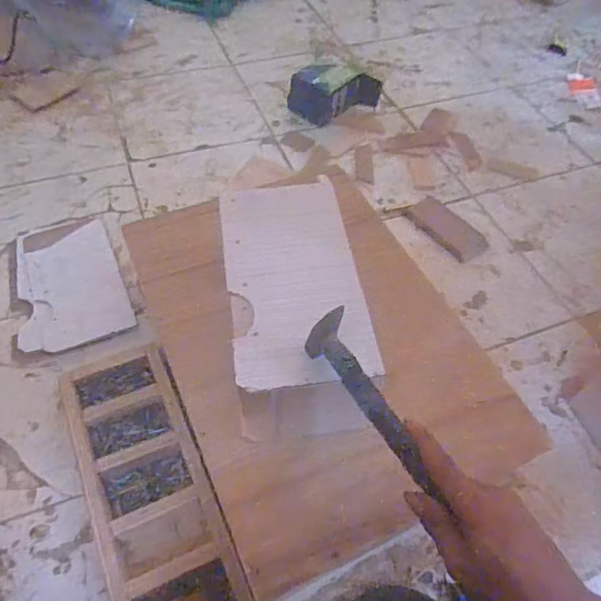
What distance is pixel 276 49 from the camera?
125.6cm

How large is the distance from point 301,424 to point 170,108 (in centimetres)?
82.1

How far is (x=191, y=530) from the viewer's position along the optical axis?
23.36 inches

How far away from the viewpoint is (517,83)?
1179 millimetres

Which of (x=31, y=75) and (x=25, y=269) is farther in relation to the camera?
(x=31, y=75)

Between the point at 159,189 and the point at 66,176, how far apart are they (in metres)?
0.172

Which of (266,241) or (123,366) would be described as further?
(123,366)

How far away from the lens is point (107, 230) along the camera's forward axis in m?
0.832

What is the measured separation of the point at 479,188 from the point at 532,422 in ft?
1.819

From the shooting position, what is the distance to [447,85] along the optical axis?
1.167 m

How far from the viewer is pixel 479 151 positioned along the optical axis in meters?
1.014

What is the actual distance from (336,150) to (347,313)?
61.6 centimetres

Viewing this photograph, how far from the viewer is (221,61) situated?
115.3cm

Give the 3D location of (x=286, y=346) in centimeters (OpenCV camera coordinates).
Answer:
(-1.3, 4.1, 44.2)

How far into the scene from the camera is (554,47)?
1253mm

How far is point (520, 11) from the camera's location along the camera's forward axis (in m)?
1.373

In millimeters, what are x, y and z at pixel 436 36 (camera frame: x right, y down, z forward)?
(343, -668, 1252)

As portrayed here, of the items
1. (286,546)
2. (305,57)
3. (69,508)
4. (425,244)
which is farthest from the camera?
(305,57)

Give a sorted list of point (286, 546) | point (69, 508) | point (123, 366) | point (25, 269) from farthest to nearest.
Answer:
point (25, 269)
point (123, 366)
point (69, 508)
point (286, 546)

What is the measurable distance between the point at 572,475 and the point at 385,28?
1146 millimetres

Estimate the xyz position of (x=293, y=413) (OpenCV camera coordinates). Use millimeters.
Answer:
(-7, 119, 521)

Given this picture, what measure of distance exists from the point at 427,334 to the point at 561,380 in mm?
262

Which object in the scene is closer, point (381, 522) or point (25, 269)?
point (381, 522)
